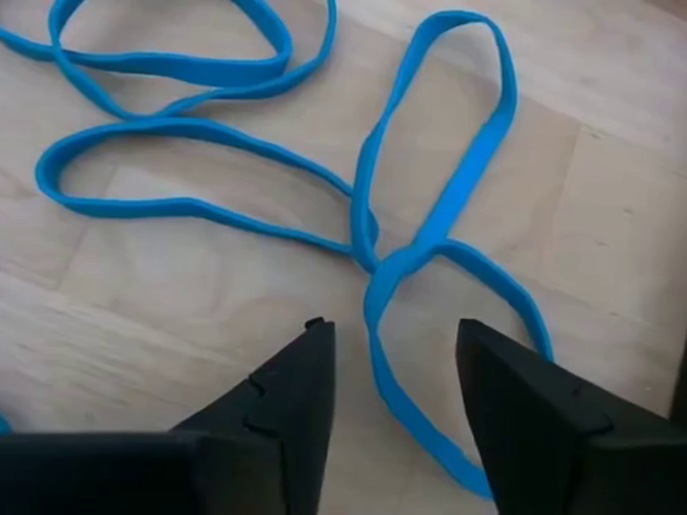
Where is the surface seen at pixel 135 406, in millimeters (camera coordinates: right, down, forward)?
(-47, 34, 103)

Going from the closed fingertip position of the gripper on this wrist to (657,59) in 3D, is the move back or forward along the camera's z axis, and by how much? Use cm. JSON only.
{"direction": "forward", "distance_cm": 2.7}

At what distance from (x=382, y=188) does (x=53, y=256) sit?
80 mm

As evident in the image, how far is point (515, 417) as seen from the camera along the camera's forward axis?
0.075 metres

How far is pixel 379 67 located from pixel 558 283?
7.5 centimetres

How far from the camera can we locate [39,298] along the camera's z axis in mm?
104

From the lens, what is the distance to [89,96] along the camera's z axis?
0.358 ft

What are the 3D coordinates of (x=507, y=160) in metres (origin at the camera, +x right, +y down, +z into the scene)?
(0.044, -0.026, 0.124)

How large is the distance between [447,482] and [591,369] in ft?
0.157

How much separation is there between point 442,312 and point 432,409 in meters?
0.024

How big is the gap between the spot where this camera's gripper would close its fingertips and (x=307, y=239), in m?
0.031

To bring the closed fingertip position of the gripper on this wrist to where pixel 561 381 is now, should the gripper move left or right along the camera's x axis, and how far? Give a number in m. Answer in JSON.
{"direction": "right", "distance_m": 0.023}

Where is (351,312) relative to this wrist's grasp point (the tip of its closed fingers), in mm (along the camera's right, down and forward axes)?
(-10, -5, 4)

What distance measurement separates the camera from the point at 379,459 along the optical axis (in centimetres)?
10.8

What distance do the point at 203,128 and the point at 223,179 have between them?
1.3 centimetres

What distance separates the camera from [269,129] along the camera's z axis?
0.117 m

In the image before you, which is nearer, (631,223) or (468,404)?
(468,404)

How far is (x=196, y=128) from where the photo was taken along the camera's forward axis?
0.111 meters

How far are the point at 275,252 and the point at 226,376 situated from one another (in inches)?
1.23

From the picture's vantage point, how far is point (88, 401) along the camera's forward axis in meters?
0.102

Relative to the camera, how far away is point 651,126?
0.132 metres

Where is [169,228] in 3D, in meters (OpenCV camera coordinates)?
(-0.041, -0.007, 0.110)

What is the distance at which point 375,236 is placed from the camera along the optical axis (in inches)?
4.54
